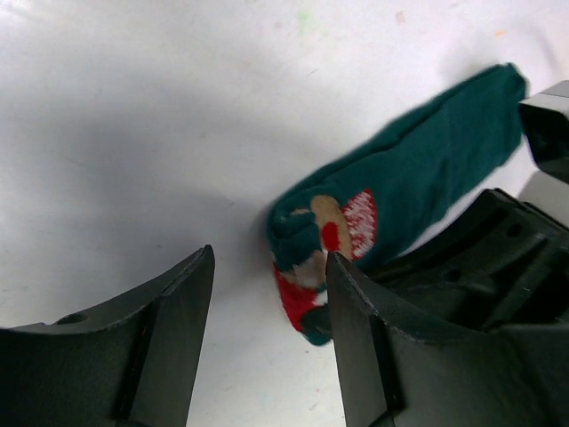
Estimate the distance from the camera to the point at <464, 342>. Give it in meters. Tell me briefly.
0.042 m, roughly.

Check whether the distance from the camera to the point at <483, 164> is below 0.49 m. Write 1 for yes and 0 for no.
1

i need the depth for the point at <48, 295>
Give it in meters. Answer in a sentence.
I'd say 0.125 m.

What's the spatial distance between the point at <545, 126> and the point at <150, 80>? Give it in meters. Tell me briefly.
Roughly 0.177 m.

